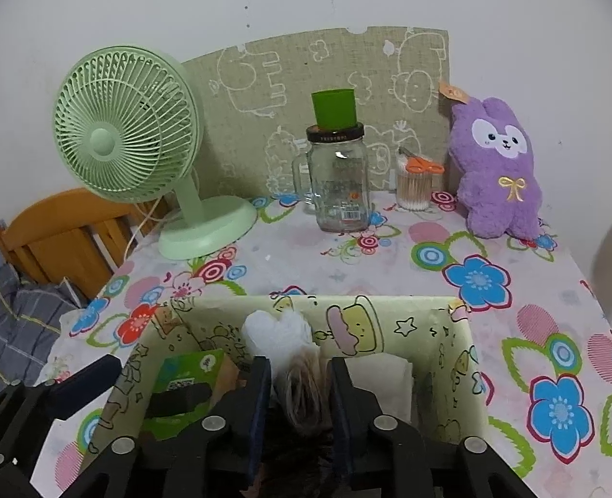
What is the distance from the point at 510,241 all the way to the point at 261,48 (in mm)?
461

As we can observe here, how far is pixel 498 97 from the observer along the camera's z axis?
0.364 meters

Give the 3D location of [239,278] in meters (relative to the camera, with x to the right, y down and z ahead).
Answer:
(-0.081, 0.035, 0.356)

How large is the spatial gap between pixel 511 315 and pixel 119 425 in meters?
0.339

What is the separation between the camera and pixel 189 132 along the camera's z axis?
0.298 meters

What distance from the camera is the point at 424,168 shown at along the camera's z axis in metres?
0.365

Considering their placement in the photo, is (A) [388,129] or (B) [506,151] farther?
(A) [388,129]

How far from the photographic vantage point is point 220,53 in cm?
39.9

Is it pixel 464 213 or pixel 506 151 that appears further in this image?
pixel 464 213

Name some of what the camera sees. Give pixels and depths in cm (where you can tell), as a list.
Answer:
- cartoon-print storage box (459, 346): 13.1 cm
- green desk fan (131, 139): 26.9 cm
- purple plush toy (499, 163): 32.2 cm
- glass jar (340, 177)
- green tissue pack (191, 370): 14.8 cm

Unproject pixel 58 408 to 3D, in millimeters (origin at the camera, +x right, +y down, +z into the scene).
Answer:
(-120, 71, 90)

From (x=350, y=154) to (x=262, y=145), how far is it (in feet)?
0.678

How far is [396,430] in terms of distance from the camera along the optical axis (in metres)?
0.065

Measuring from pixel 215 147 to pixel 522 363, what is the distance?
548mm

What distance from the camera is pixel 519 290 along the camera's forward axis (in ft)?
0.875

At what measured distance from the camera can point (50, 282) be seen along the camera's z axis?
789 millimetres

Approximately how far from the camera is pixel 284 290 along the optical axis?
1.066 ft
